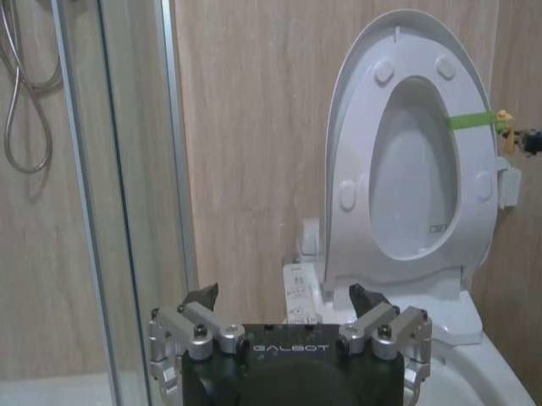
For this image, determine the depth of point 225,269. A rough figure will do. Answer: 97 centimetres.
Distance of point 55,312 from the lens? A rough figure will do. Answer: 98 centimetres.
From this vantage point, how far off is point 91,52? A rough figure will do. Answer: 47 centimetres.
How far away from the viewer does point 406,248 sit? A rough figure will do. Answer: 67 centimetres.
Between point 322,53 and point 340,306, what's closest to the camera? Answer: Point 340,306.
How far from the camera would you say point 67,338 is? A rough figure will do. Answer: 100 centimetres.
